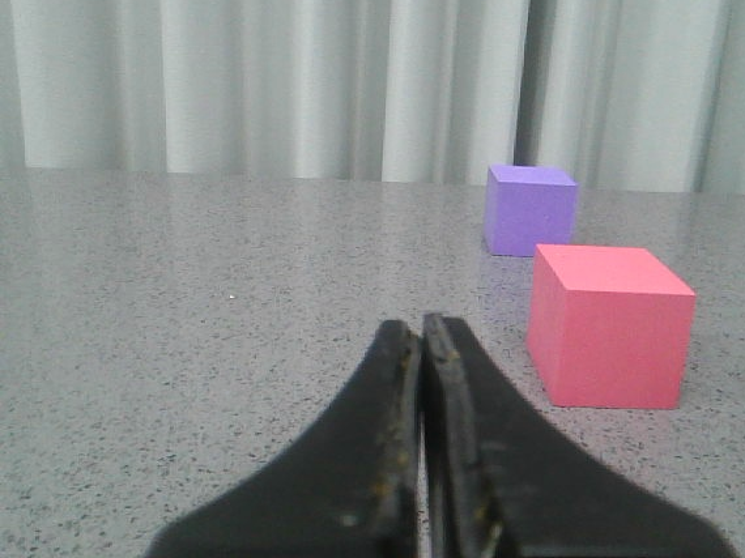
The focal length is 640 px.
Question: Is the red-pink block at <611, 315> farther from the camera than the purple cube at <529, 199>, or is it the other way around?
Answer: purple cube

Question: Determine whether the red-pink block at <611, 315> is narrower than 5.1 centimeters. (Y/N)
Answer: N

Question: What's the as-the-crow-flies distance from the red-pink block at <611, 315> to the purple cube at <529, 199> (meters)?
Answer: 0.206

